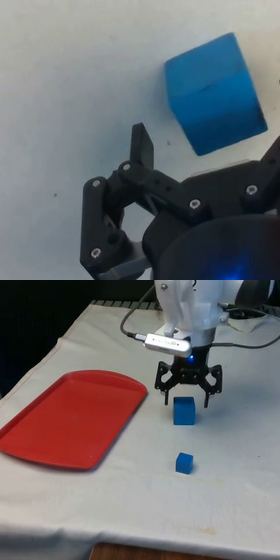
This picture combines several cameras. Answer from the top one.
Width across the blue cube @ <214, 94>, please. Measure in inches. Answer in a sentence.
The span of the blue cube @ <214, 94> from edge to edge is 1.9 inches.
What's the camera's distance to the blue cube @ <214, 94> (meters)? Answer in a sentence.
Seen from the camera, the blue cube @ <214, 94> lies at a depth of 0.227 meters.
